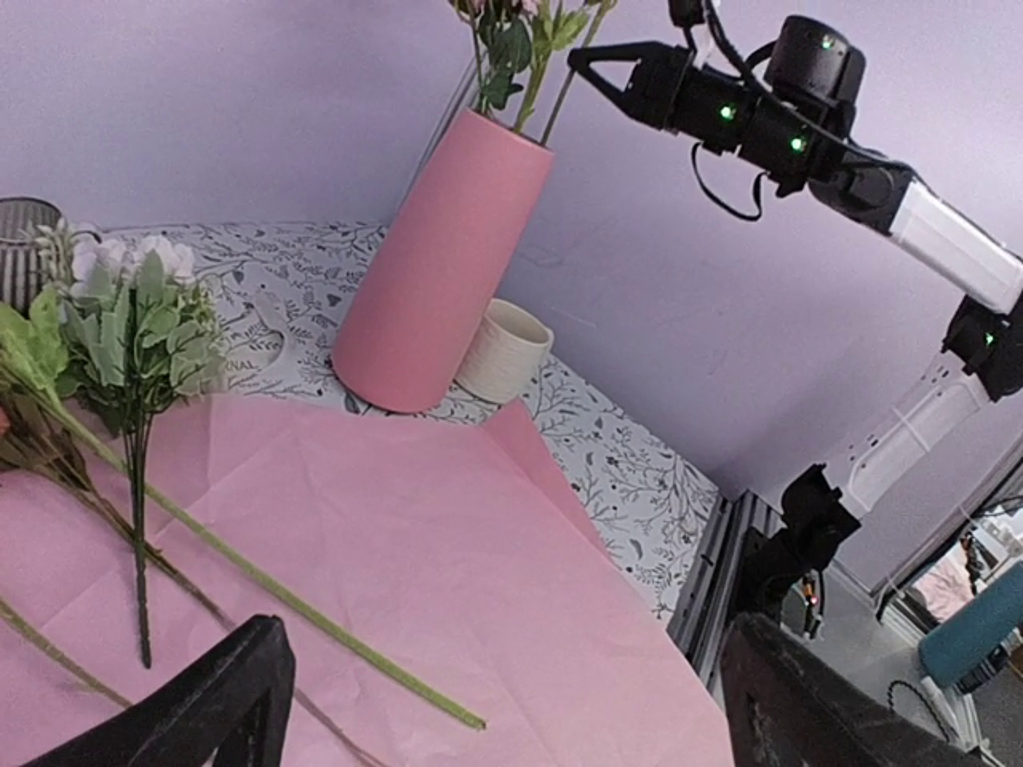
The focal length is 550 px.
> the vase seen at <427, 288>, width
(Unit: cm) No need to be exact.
About 10 centimeters.
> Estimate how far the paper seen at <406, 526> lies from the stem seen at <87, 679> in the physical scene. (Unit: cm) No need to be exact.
approx 25 centimeters
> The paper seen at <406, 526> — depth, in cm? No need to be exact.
About 40 centimeters from the camera.
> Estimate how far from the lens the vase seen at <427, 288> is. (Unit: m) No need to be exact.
About 0.44 meters.
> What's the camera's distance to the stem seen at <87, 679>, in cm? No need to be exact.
Estimated at 19 centimeters.
